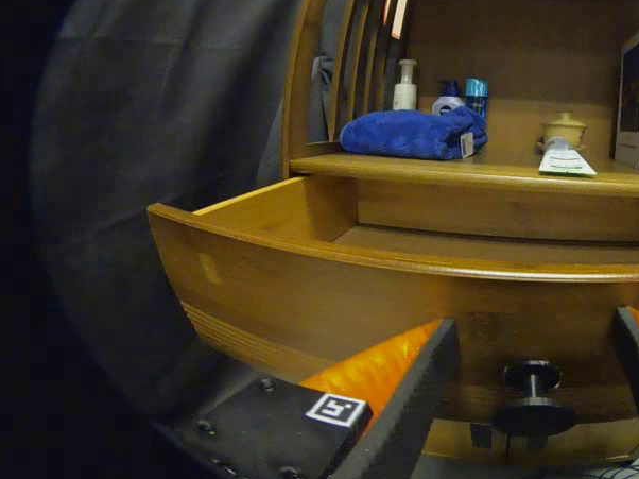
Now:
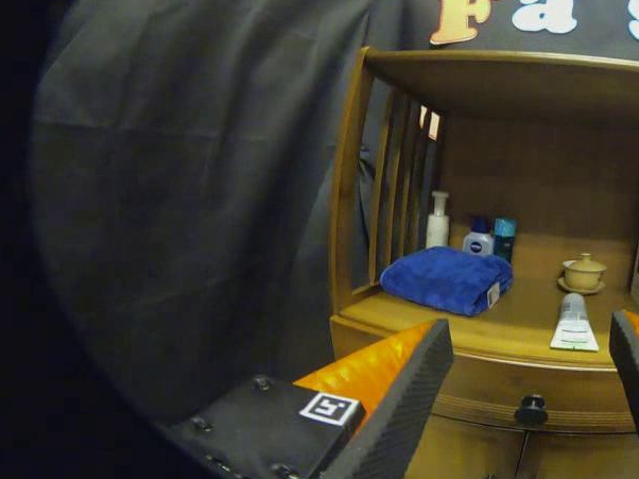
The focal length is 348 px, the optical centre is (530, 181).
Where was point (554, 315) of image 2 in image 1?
[536, 163]
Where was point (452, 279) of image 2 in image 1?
[420, 121]
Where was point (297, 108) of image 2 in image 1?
[261, 21]
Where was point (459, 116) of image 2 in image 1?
out of view
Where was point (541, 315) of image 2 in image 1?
[522, 162]
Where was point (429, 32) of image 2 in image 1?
out of view
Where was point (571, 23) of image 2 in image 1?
out of view
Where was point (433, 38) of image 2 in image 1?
out of view
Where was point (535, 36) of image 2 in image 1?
out of view
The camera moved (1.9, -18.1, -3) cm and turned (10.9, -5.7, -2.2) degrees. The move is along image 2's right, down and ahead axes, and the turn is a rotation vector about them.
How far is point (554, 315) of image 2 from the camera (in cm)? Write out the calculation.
Same point in image 1: (536, 163)
Lens distortion: too large to triangulate
Estimated depth ≈ 51.8 cm
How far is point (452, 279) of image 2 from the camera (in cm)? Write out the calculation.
Same point in image 1: (420, 121)
Lens distortion: too large to triangulate
Estimated depth ≈ 50.1 cm
